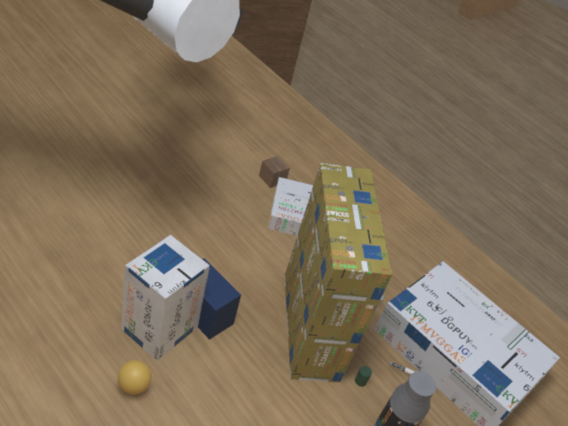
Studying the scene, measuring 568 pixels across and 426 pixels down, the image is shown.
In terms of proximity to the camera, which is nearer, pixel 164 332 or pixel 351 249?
pixel 351 249

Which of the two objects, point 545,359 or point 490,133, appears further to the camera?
point 490,133

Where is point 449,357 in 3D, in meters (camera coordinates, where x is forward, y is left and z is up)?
(0.844, -0.200, -0.174)

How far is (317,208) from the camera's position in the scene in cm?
80.5

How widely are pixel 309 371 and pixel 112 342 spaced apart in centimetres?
23.8

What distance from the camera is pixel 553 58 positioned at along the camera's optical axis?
3.28m

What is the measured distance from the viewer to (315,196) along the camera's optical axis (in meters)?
0.82

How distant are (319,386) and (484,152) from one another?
1.97m

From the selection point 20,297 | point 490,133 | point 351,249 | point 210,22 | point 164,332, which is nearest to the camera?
point 210,22

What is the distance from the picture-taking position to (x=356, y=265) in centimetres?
71.1

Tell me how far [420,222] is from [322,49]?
1956mm

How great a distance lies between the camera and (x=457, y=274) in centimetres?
94.5

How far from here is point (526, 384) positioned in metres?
0.84

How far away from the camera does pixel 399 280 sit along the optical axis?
100.0cm

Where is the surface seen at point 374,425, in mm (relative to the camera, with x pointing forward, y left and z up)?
(822, -106, -250)

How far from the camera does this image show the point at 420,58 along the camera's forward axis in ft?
9.95

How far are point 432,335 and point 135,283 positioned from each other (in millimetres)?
367
